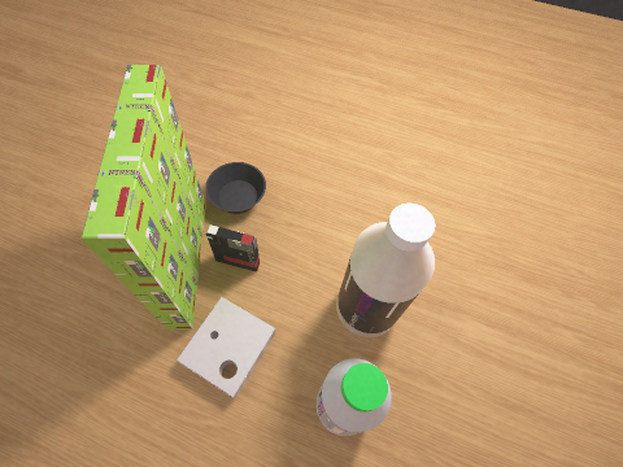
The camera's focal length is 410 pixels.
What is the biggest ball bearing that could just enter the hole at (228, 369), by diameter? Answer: about 1.7 cm
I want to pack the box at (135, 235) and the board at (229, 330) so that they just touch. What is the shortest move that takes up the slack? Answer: about 1.0 cm
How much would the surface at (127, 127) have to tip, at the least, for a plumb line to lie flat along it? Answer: about 90 deg
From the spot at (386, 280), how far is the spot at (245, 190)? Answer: about 24.5 cm
